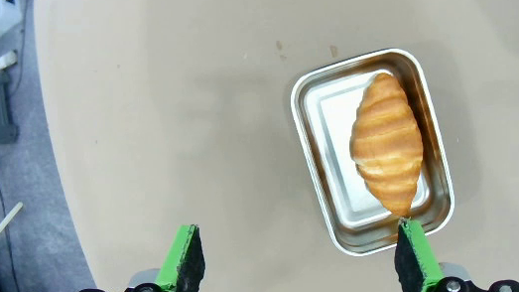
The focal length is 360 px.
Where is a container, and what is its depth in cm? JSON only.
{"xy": [325, 97], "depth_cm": 36.9}
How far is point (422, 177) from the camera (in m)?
0.36
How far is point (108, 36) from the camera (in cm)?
38.1
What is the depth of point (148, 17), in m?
0.38
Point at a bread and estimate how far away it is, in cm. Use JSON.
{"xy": [385, 143], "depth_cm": 33.1}
